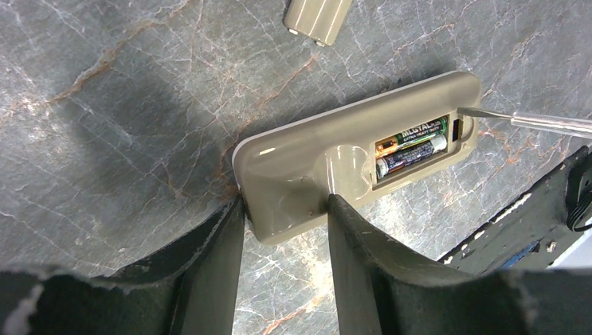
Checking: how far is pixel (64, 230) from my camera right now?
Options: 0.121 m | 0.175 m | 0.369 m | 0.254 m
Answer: 0.121 m
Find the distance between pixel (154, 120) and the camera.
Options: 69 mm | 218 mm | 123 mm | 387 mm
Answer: 123 mm
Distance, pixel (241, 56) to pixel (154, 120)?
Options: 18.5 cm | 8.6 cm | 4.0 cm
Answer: 4.0 cm
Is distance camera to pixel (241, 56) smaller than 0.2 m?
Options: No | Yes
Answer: Yes
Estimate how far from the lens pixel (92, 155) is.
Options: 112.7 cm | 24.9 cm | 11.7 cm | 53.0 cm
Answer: 11.7 cm
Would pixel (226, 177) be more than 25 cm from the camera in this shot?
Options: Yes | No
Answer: No
